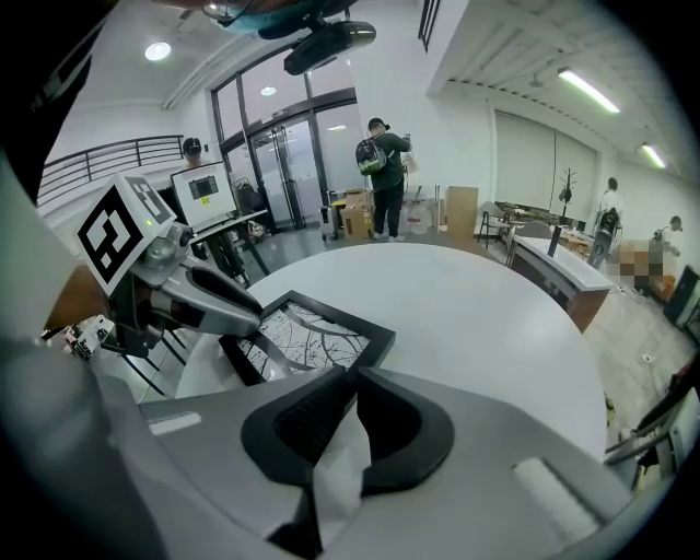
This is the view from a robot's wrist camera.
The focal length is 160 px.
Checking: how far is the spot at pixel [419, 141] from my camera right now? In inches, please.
84.4 in
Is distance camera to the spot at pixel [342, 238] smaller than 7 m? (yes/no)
yes
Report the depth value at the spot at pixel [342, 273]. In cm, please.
30.5 cm
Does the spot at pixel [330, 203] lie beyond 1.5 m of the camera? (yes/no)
yes
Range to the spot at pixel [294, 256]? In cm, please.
263.7 cm
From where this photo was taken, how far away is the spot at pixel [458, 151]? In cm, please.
206.0 cm
